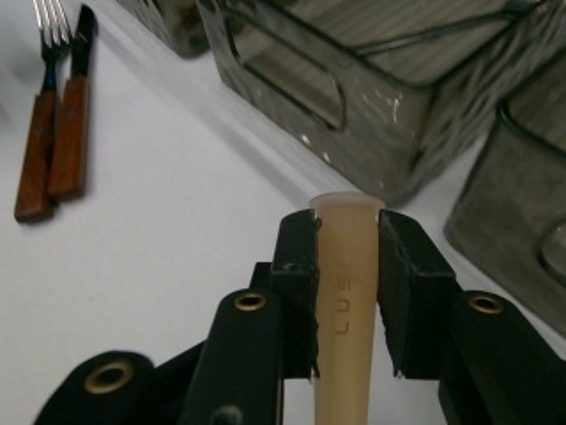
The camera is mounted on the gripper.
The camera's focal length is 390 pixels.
Q1. Estimate how far from the lens the pale plastic handle @ 349,293 is. Give it in inches. Format: JSON
A1. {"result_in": 3.5}

Q2. Does the camera see the spot at pixel 230,287 from a shorter distance than the spot at pixel 133,186? Format: JSON
A2. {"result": true}

Q3. how far the spot at pixel 458,121 from the spot at pixel 213,61
Give it in inches. Format: JSON
A3. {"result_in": 6.9}

Q4. The spot at pixel 213,61 closer than 5 in to the lens? Format: JSON
A4. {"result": false}

